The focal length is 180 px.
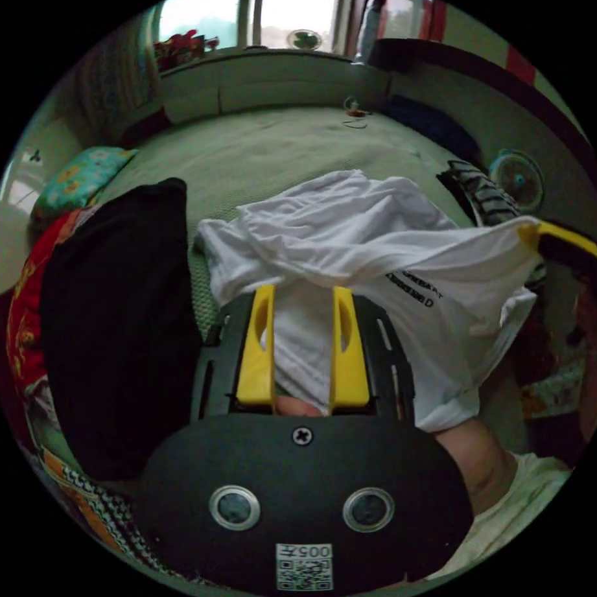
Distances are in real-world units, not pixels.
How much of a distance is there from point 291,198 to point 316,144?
341 millimetres

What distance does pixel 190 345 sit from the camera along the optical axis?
17.7 cm

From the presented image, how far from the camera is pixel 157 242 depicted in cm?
18.7

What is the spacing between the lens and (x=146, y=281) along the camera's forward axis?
16.5 cm

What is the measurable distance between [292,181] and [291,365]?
339 millimetres

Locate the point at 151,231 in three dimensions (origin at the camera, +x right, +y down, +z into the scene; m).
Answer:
(-0.197, -0.089, 0.187)

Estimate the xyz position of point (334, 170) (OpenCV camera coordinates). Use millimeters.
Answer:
(81, -292, 353)

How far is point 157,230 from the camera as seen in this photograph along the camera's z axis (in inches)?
7.58

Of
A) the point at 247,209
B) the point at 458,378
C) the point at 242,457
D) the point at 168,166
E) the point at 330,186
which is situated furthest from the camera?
the point at 168,166

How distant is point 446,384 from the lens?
172mm

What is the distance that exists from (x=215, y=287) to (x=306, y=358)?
0.438 feet

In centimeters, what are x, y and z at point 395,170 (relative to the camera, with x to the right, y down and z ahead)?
(26.1, -35.1, 38.4)

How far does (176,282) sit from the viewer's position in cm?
19.1

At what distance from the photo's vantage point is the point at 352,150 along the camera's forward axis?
1.413ft

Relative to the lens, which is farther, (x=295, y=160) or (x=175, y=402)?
(x=295, y=160)

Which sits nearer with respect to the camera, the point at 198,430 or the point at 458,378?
the point at 198,430

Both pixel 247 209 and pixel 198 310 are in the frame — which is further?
pixel 247 209

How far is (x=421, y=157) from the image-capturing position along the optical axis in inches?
18.73

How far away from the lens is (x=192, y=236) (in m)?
0.260

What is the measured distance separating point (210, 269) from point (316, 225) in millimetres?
171

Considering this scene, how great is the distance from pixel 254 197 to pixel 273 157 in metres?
0.190

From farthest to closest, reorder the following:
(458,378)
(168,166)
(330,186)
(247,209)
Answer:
(168,166) → (330,186) → (247,209) → (458,378)

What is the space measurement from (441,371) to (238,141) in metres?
0.774
